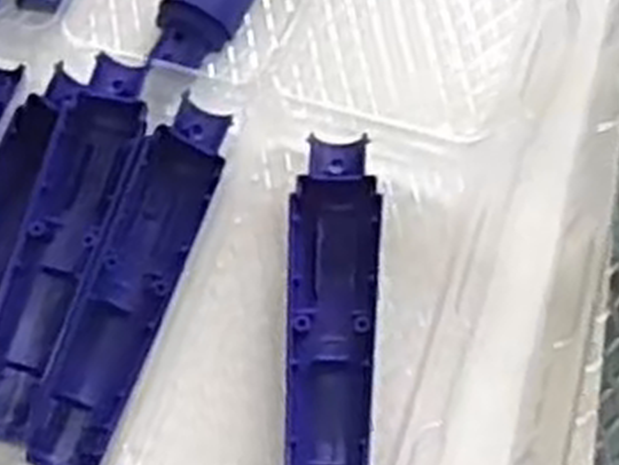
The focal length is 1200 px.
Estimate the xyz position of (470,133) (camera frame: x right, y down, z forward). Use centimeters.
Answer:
(7.1, -4.3, 52.8)

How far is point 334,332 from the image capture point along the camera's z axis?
1.610 ft

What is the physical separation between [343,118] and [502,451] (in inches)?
6.39

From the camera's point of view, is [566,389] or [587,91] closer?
[566,389]

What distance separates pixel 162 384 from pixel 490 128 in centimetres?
17.9

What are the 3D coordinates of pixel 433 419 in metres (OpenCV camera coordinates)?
(0.048, 0.073, 0.473)

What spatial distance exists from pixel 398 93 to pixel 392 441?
15.9 centimetres

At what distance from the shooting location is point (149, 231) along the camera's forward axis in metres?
0.510

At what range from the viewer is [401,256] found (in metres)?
0.512

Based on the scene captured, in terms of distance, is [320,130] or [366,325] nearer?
[366,325]

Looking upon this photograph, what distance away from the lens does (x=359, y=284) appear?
0.497 metres

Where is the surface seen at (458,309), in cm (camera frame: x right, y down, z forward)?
(6.1, 3.1, 49.5)

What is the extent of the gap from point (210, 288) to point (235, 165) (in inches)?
2.35

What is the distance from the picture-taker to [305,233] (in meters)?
0.506

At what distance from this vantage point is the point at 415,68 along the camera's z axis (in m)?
0.546

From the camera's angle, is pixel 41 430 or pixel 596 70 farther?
pixel 596 70

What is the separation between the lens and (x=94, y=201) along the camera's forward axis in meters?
0.519

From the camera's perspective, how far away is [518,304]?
20.12 inches

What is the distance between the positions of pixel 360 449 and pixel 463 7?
8.49 inches

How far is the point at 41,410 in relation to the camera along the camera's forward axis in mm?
477

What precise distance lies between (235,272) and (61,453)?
10.3cm
